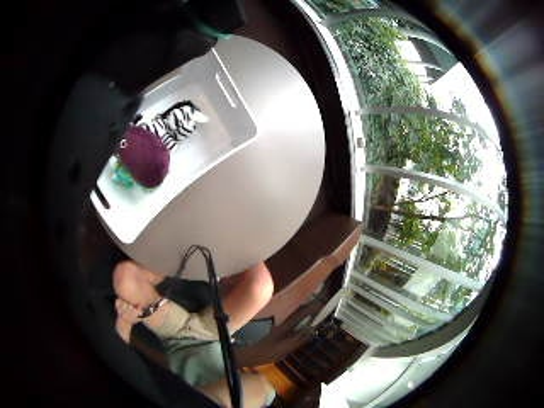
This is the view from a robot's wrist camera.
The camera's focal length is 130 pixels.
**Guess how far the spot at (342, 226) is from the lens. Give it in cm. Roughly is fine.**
121 cm.

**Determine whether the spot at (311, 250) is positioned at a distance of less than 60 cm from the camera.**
No.

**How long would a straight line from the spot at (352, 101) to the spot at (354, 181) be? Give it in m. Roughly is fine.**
0.85 m.

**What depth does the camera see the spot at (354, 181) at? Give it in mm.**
1163 mm.

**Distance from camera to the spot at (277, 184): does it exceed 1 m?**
No.

